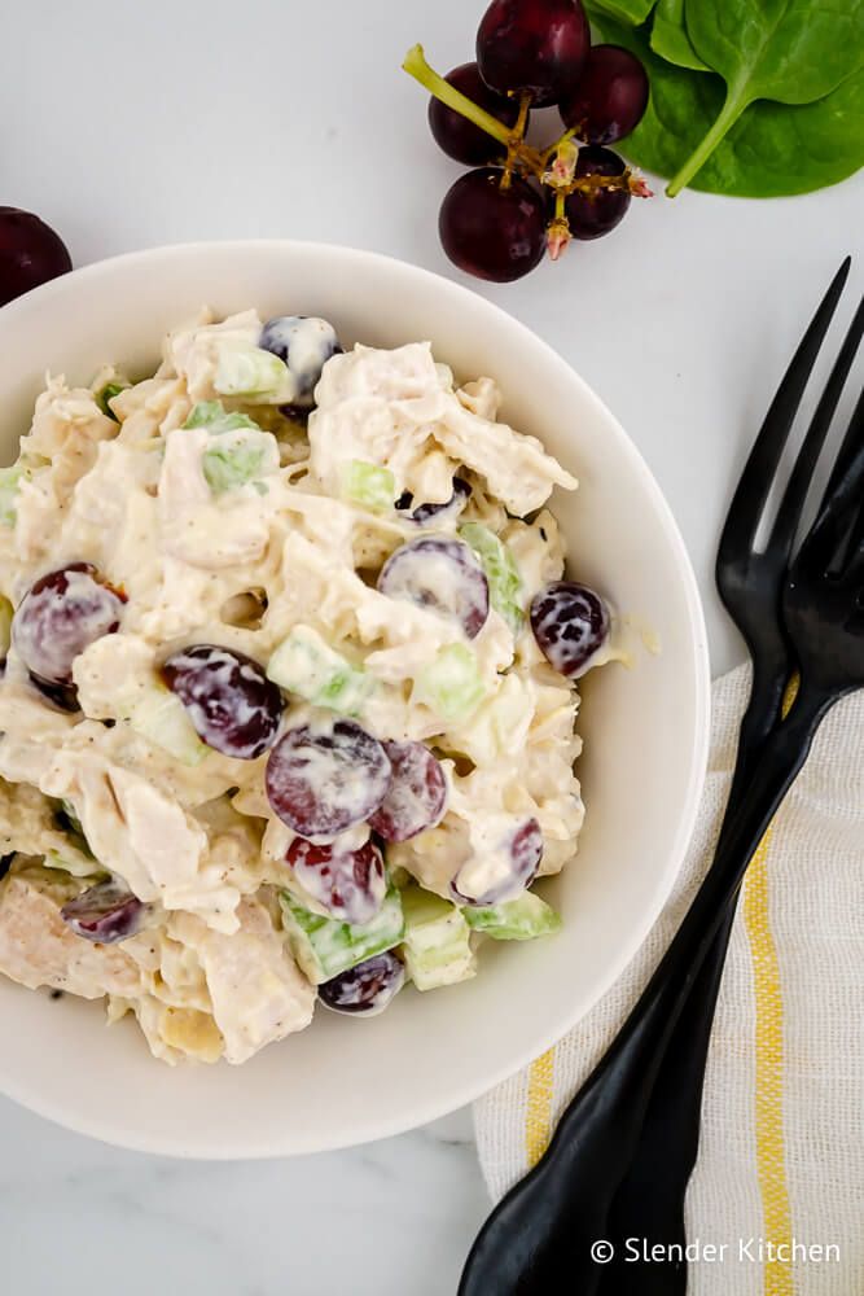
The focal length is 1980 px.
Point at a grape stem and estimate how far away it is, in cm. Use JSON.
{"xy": [523, 154], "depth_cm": 34.3}
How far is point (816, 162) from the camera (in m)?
0.357
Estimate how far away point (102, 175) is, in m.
0.362
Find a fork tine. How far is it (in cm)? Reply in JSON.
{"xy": [777, 430], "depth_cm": 35.3}
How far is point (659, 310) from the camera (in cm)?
36.2
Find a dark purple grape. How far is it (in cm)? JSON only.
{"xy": [64, 625], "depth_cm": 28.8}
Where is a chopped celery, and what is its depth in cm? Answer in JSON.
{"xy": [338, 937], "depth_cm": 30.2}
